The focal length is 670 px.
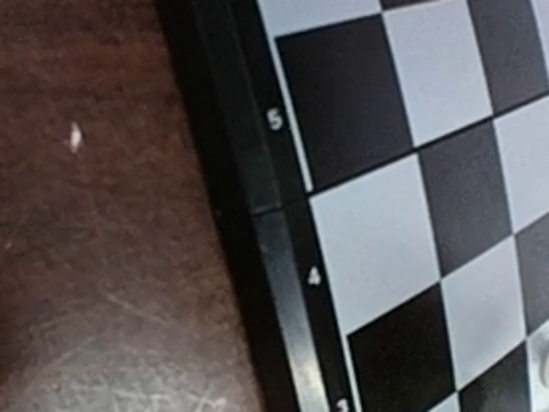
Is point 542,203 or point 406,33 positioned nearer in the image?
point 406,33

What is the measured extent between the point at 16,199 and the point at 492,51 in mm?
125

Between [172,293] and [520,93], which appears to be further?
[520,93]

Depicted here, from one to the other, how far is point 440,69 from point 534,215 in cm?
5.4

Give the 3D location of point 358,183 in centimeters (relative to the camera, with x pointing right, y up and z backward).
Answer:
(1.8, 0.5, -14.4)

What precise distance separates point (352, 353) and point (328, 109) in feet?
0.17

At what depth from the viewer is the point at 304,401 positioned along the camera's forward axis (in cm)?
13.9

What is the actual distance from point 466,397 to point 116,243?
0.10m

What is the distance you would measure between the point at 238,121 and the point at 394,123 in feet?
0.13

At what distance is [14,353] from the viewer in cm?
11.9

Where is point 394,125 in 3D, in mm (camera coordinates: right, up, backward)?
(27, 18, -150)

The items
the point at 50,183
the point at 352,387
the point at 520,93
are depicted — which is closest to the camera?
the point at 50,183

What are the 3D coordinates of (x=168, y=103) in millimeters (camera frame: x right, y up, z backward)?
(-22, 21, -136)

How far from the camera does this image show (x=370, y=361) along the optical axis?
149 millimetres

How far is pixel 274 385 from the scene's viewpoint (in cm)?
14.4

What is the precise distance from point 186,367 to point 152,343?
1.0 centimetres

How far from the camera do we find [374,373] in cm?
15.0

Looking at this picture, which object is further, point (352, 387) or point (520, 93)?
point (520, 93)

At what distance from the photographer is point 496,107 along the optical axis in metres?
0.17

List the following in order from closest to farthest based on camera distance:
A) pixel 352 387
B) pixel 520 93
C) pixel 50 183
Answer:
1. pixel 50 183
2. pixel 352 387
3. pixel 520 93

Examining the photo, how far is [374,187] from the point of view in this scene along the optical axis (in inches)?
5.78

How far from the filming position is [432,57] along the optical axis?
157mm

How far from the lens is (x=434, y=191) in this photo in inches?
6.22
